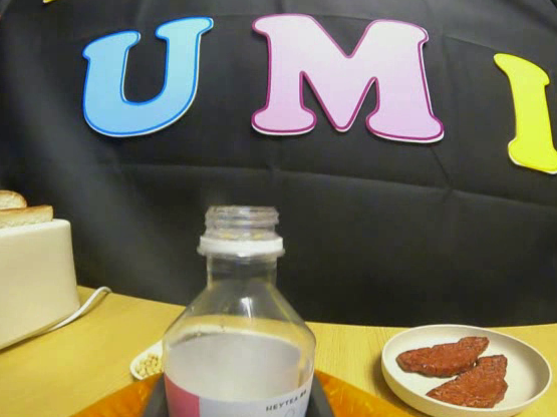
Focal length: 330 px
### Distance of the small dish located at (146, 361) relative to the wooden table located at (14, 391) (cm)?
~14.1 cm

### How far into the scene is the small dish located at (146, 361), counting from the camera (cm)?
~26.7 cm

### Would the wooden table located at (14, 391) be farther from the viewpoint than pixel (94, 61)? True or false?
false

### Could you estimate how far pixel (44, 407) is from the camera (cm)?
~16.8 cm

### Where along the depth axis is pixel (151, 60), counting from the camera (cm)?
~57.4 cm

